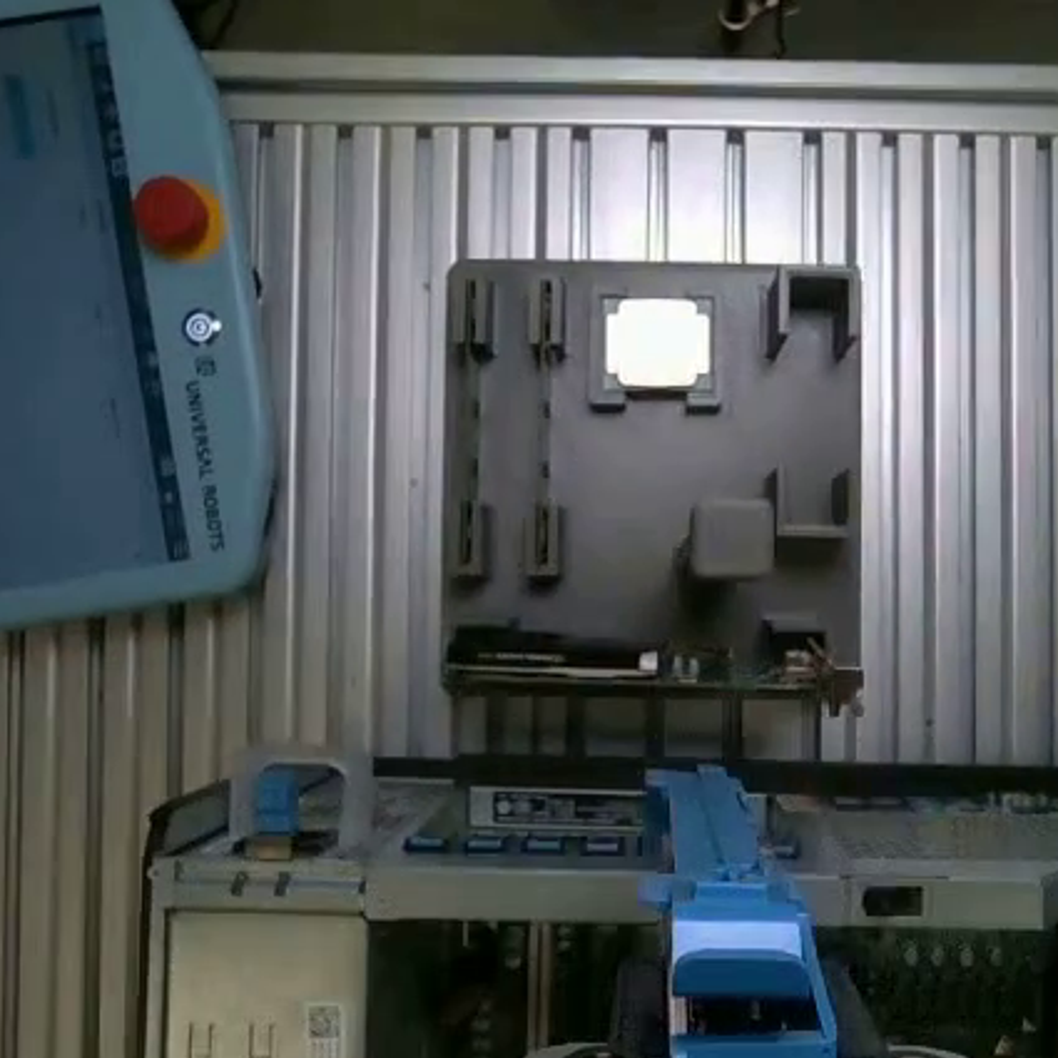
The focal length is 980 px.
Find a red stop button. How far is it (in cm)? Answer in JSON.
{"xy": [168, 210], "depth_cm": 43.0}
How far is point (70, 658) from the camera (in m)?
0.484
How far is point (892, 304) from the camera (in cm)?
49.2
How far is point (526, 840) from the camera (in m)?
0.400
